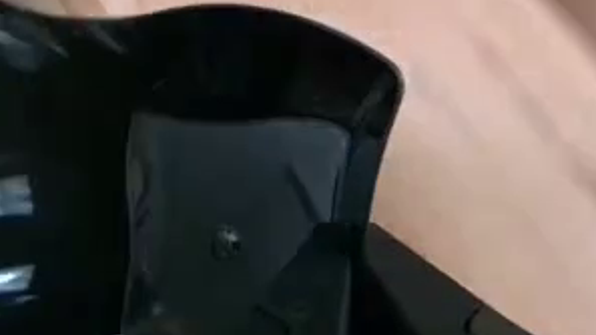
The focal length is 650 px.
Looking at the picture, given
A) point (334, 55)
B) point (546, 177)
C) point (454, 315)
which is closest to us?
point (454, 315)

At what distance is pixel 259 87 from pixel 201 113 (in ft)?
0.039

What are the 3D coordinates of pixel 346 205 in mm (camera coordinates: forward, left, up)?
(114, -8, -7)

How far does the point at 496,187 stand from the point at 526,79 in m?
0.025

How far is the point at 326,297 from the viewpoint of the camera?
7.7cm

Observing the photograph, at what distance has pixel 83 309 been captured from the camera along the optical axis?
0.128 m

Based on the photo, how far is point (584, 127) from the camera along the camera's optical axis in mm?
138

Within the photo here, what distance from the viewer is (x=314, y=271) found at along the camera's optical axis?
84mm

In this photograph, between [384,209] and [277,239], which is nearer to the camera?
[277,239]

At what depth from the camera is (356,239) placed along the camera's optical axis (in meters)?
0.098

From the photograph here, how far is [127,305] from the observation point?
12.5 centimetres

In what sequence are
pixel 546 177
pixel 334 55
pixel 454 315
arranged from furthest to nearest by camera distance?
1. pixel 546 177
2. pixel 334 55
3. pixel 454 315

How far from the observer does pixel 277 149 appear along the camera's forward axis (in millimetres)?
117

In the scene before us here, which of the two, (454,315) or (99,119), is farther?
(99,119)

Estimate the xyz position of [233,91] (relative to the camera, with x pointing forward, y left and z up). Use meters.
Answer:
(0.118, 0.012, 0.014)

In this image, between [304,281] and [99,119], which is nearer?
[304,281]

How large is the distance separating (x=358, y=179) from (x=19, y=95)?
0.218 ft

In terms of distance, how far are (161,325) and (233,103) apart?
4.4 cm

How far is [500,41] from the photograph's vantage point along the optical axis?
0.145 m

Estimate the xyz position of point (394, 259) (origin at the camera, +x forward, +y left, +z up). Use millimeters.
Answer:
(89, -13, -12)

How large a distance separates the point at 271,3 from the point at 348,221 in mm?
72

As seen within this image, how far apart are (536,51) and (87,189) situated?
0.100m

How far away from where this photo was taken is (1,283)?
128 mm
